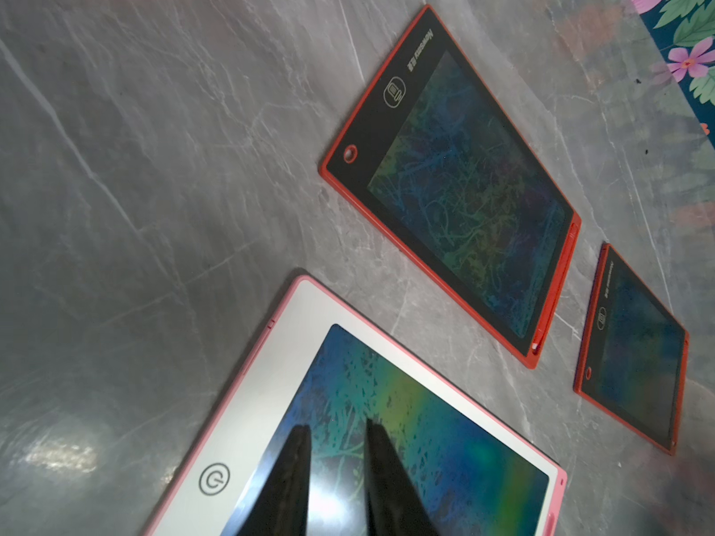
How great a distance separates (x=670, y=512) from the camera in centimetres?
34.7

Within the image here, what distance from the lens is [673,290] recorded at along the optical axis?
385mm

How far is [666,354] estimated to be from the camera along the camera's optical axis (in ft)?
1.191

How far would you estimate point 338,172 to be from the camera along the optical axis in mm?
169

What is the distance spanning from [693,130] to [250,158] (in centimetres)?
63.6

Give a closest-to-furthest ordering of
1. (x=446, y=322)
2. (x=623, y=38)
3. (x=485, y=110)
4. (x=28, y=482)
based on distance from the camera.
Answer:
1. (x=28, y=482)
2. (x=446, y=322)
3. (x=485, y=110)
4. (x=623, y=38)

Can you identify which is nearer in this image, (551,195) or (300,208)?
(300,208)

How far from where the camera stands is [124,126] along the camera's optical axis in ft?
0.408

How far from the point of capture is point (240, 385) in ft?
0.460

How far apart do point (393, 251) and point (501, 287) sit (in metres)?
0.099

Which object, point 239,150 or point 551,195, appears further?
point 551,195

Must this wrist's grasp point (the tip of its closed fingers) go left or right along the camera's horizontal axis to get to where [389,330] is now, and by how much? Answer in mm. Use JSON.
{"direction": "right", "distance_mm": 22}

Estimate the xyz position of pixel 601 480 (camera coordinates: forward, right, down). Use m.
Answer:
(0.284, 0.226, 0.184)

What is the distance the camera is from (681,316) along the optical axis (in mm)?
391

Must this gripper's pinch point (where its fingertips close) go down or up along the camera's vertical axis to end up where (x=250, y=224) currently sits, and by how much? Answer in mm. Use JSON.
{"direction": "up", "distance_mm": 70}

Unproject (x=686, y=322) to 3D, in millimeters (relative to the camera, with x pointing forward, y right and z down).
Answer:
(398, 422, 66)

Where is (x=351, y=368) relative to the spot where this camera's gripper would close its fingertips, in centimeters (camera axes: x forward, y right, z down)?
(7.1, 0.0, 0.2)

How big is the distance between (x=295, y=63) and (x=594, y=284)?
320mm

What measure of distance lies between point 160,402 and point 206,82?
0.453 feet

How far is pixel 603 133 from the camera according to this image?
0.322 meters

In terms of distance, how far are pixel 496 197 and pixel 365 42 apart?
138 millimetres

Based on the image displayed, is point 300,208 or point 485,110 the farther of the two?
point 485,110

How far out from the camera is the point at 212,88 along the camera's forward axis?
5.58 inches

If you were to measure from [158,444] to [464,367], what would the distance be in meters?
0.182

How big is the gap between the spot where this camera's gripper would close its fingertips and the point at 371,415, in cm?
8.1

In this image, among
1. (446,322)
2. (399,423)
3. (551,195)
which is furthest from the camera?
(551,195)

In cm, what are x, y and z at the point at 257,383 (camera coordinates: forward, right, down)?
(14.4, -4.9, 5.2)
